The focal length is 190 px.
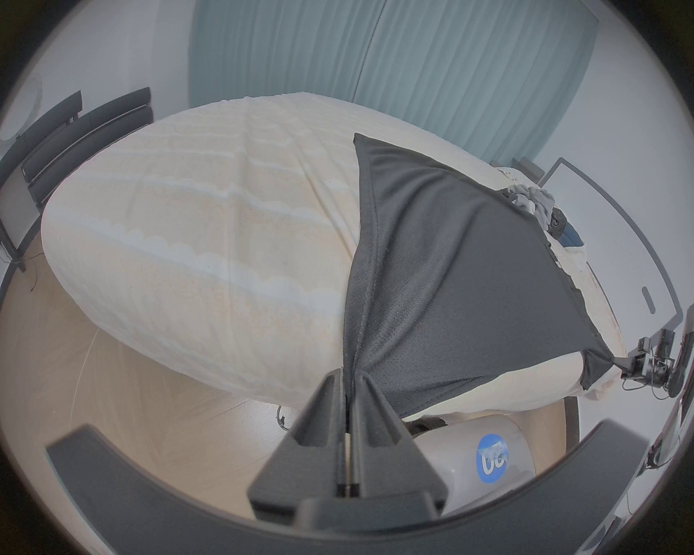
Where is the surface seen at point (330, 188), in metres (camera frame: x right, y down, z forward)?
(-0.017, -0.098, 0.195)

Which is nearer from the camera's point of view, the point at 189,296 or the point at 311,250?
the point at 189,296

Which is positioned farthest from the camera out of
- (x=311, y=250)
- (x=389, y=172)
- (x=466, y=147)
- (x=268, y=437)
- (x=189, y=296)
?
(x=466, y=147)

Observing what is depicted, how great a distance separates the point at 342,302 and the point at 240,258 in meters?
0.07

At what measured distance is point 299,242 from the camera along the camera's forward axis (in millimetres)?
138

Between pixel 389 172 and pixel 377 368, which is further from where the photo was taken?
pixel 389 172

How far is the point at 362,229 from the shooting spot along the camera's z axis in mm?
157

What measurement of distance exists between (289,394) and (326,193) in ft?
0.61

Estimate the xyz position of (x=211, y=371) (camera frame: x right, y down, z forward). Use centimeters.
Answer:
(-10.0, 7.0, 11.4)

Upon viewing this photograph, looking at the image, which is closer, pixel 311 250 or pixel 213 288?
pixel 213 288

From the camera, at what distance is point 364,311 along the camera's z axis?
11.2 centimetres

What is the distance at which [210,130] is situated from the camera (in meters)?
0.24

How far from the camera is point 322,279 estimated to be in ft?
0.42

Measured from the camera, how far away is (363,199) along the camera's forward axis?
0.597 ft

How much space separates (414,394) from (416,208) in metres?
0.17

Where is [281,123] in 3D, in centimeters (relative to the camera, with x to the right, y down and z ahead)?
(-13.2, -31.6, 30.6)

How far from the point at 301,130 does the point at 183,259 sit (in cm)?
32.4

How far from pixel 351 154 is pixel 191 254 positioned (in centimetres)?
27.4

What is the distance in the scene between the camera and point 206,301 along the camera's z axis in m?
0.10

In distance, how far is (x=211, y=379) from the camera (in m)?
0.12

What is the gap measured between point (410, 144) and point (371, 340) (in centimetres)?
58.4

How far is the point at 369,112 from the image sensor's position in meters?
0.77

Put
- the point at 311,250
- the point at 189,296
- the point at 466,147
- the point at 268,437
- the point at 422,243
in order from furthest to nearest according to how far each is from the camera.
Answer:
the point at 466,147, the point at 268,437, the point at 422,243, the point at 311,250, the point at 189,296
